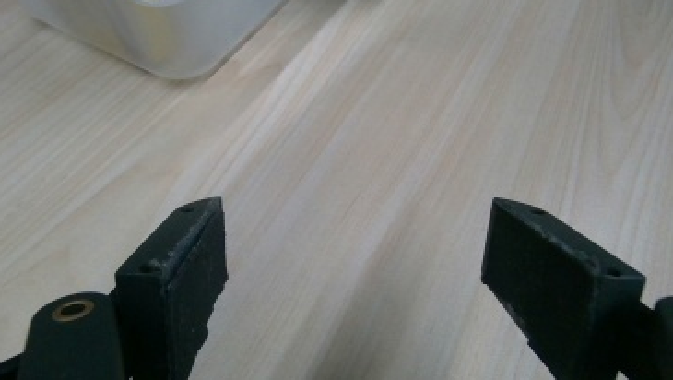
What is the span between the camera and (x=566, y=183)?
0.180 meters

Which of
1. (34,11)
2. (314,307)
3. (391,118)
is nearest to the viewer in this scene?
(314,307)

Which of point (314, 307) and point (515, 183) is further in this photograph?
point (515, 183)

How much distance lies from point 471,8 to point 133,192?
8.49 inches

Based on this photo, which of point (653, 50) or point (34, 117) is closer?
point (34, 117)

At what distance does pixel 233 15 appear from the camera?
0.627 feet

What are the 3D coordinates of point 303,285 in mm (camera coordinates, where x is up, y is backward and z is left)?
(-36, -149, 13)

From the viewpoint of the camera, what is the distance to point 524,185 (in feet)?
0.585

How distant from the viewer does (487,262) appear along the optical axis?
9.8cm

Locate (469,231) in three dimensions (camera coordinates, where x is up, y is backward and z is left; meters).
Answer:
(-0.017, -0.165, -0.054)

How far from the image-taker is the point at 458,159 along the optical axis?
0.604 feet

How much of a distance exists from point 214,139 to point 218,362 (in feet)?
0.322

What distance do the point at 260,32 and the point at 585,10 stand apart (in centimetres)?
19.6

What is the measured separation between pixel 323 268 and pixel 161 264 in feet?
0.303

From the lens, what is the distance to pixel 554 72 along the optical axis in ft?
0.716

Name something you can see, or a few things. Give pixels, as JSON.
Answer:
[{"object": "clear bin", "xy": [179, 34]}]

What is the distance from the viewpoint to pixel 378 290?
0.149 meters

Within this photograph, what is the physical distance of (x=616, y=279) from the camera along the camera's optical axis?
0.066 meters
